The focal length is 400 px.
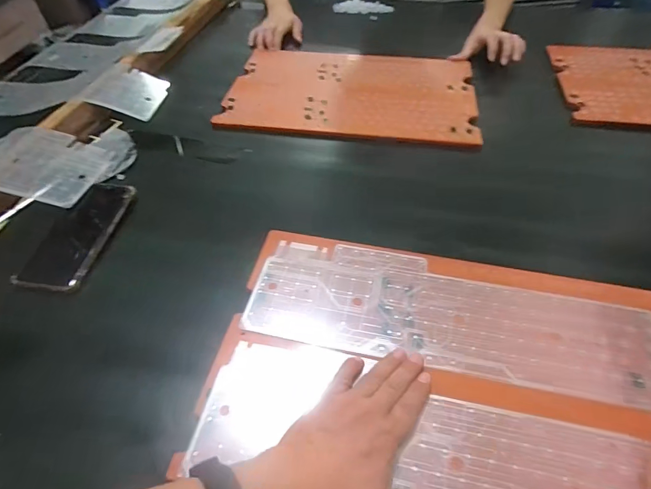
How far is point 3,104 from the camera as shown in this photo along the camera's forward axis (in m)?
0.707

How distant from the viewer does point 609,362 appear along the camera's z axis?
1.224 feet

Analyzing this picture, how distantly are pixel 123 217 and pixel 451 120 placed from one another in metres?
0.502

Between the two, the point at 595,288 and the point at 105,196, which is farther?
the point at 105,196

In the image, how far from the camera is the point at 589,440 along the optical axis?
1.076 ft

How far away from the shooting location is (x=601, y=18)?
1.992 meters

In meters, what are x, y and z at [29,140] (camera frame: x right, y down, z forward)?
(-0.427, -0.150, 0.577)

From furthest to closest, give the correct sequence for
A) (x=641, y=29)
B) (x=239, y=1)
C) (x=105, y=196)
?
(x=641, y=29)
(x=239, y=1)
(x=105, y=196)

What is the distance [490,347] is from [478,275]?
8.6 cm

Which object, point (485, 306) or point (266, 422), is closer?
point (266, 422)

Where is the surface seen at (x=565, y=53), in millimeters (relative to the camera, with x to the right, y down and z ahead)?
(465, -369, 769)

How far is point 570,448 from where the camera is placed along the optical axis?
324 millimetres

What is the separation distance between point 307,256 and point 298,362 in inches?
5.07

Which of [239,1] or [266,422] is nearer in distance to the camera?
[266,422]

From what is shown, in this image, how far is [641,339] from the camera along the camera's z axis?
0.386 m

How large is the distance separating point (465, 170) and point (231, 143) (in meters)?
0.356

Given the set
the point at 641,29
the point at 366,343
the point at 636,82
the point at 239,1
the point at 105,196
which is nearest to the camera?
the point at 366,343

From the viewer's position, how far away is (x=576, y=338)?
1.273 feet

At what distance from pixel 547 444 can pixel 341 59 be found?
2.332 ft

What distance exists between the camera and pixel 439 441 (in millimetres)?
330

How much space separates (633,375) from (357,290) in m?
0.272

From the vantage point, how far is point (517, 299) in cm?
41.7

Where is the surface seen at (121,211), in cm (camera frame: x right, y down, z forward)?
(-26.2, -4.2, 50.9)
